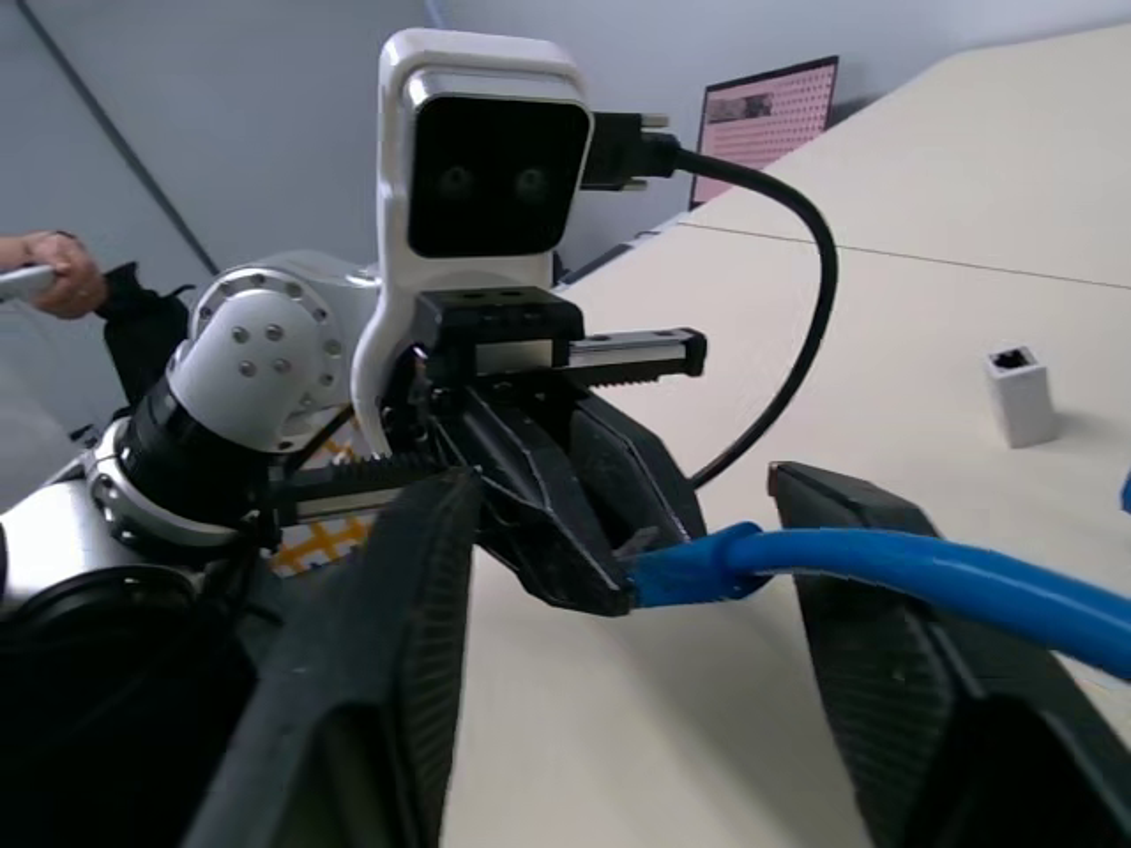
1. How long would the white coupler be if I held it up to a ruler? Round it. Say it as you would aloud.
four centimetres
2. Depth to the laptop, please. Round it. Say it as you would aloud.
ninety centimetres
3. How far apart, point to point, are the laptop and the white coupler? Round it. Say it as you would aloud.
seventy-eight centimetres
